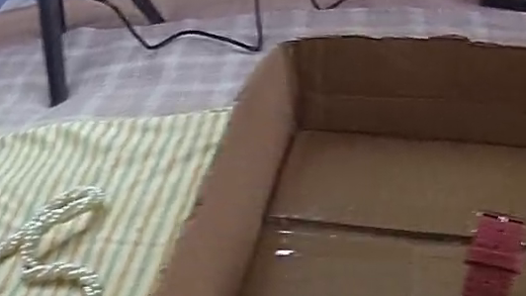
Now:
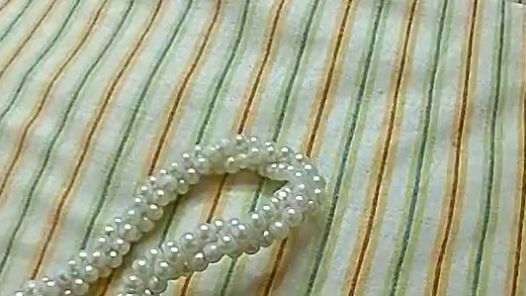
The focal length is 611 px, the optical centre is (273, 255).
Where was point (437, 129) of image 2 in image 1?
[158, 170]
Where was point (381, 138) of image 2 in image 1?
[135, 177]
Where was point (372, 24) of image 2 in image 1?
[139, 138]
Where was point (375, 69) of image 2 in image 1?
[136, 154]
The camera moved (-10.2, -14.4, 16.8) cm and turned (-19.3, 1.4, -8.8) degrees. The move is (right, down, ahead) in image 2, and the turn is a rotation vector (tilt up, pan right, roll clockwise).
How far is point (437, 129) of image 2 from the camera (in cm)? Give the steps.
Match in image 1: (158, 170)
Lens distortion: too large to triangulate
Depth ~ 15.2 cm
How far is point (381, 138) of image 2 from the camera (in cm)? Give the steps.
Match in image 1: (135, 177)
Lens distortion: small
Corrected for the turn = (135, 177) rotated by (19.3, -1.4, 8.8) degrees = (135, -76)
Shift in x = 135 - 381 = -246 px
Pixels from centre = 135 - 273 = -138 px
Depth = (focal length * move right - pixels from centre * move ahead) / shift = (611 * (-10.2) - (-138) * 16.8) / (-246) = (-6232.2 - (-2318.4)) / (-246) = -3913.8 / (-246) = 15.9 cm
